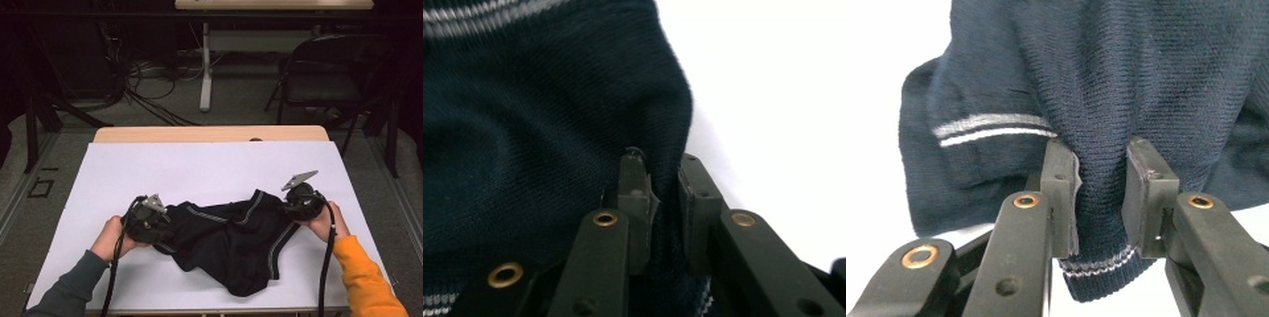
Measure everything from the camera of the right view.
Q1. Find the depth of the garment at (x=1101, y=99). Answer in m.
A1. The camera is 0.097 metres from the garment at (x=1101, y=99).

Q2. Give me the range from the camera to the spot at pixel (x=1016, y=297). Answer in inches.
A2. I'd say 2.0 inches.

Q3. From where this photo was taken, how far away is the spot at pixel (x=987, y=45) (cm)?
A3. Looks like 12.8 centimetres.

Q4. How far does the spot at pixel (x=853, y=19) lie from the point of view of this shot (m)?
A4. 0.153 metres from the camera.

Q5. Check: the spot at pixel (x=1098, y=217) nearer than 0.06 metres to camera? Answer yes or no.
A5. No

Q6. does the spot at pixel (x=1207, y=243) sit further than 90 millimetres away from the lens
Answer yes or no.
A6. No

